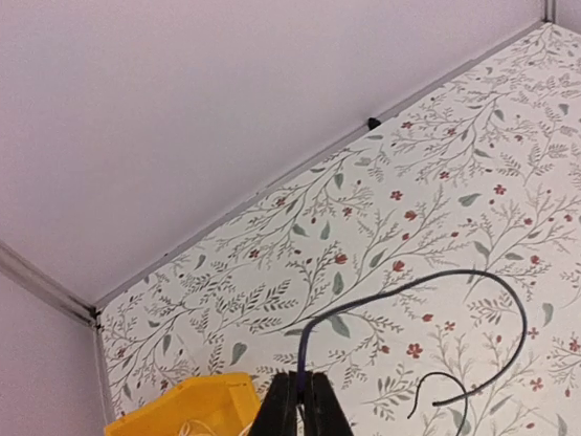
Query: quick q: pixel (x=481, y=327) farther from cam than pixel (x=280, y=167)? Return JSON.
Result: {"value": false}
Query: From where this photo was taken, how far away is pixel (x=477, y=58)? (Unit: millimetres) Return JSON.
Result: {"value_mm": 595}
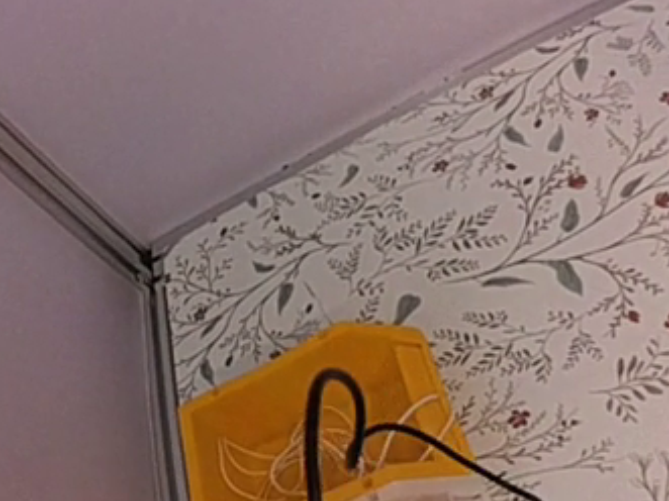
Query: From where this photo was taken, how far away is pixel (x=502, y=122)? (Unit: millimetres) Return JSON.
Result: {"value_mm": 602}
